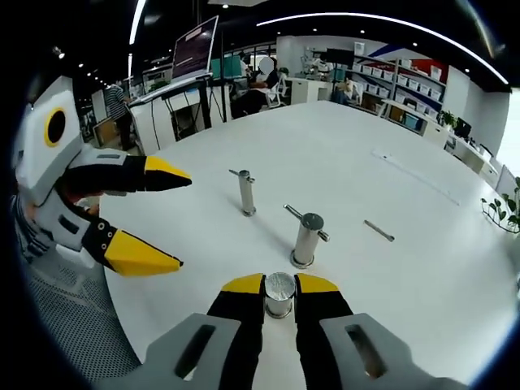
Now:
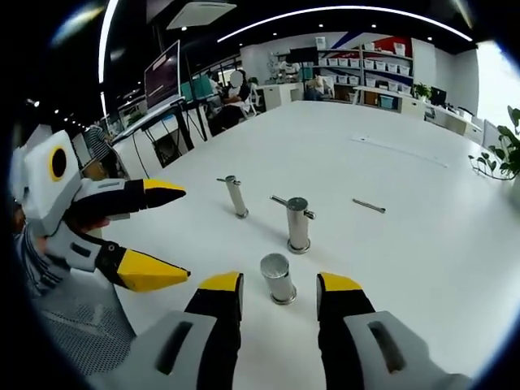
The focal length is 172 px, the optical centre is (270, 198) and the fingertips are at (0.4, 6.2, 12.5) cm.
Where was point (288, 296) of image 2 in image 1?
[283, 311]
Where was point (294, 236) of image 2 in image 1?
[300, 249]
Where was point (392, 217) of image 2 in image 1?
[399, 247]
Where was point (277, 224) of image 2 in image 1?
[283, 232]
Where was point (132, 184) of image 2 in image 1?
[132, 160]
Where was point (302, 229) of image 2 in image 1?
[310, 246]
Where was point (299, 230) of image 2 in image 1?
[307, 246]
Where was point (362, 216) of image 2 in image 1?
[371, 240]
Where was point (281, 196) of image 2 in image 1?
[296, 208]
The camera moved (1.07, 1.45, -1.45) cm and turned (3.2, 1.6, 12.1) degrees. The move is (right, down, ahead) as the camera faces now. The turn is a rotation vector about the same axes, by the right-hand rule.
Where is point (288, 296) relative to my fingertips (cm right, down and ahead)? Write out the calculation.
Match in image 1: (283, 311)
Lens distortion: too large to triangulate
Depth ≈ 13.7 cm
Right of the camera ≈ 1.6 cm
Down from the camera ≈ 8.9 cm
From the fingertips = (right, down, depth) - fingertips = (1.6, 8.9, 13.7) - (0.4, 6.2, 12.5) = (1.2, 2.7, 1.2) cm
Between the fingers? no
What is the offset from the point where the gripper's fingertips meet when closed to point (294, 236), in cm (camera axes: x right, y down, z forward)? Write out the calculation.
Match in image 1: (300, 249)
Lens distortion: too large to triangulate
Depth ≈ 16.9 cm
Right of the camera = (x - centre x) · depth / focal length = (294 - 270) · 16.9 / 172 = 2.4 cm
Down from the camera = (y - centre y) · depth / focal length = (236 - 198) · 16.9 / 172 = 3.7 cm
From the fingertips = (right, down, depth) - fingertips = (2.4, 3.7, 16.9) - (0.4, 6.2, 12.5) = (2.0, -2.5, 4.4) cm
Between the fingers? no
